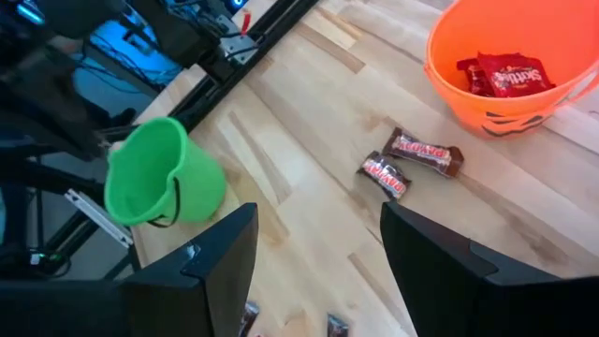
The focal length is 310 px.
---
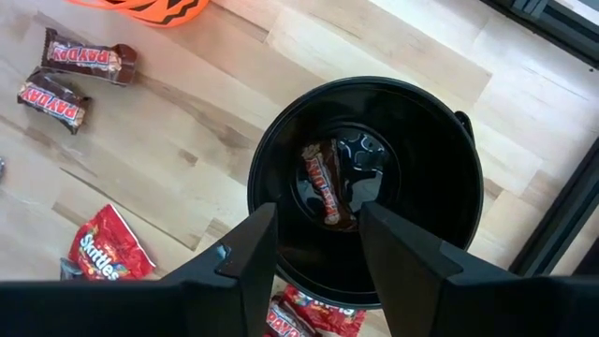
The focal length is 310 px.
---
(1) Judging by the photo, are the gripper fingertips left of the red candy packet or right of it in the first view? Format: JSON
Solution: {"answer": "left"}
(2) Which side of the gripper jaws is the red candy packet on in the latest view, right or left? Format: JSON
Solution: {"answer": "left"}
